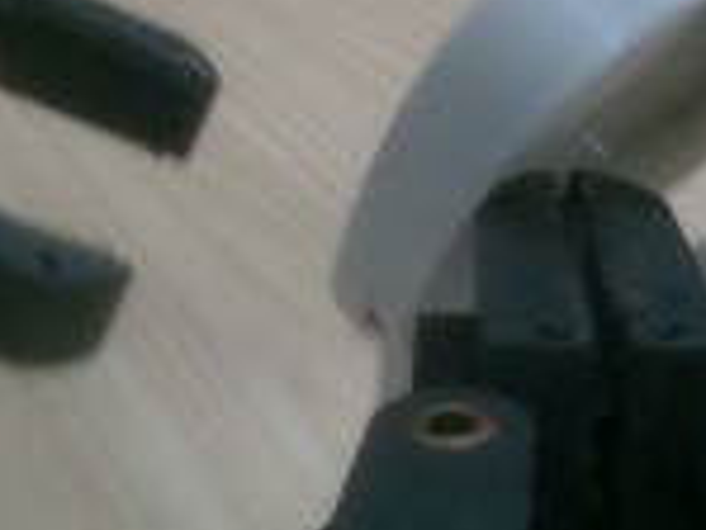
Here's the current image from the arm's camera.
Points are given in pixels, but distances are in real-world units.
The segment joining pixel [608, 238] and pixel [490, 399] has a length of 3 cm.
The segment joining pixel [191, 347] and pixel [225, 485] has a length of 4 cm.
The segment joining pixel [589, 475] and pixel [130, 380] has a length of 21 cm.
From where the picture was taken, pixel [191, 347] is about 28 cm away.
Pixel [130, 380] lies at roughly 27 cm from the camera.
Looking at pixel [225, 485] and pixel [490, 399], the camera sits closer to pixel [490, 399].
